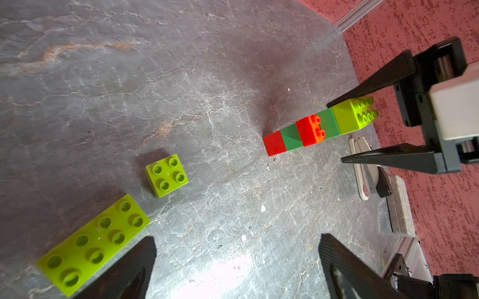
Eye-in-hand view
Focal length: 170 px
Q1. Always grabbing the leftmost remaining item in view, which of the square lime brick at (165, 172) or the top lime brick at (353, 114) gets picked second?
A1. The top lime brick.

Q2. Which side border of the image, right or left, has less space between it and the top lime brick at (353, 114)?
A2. Right.

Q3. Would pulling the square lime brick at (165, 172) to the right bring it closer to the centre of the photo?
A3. Yes.

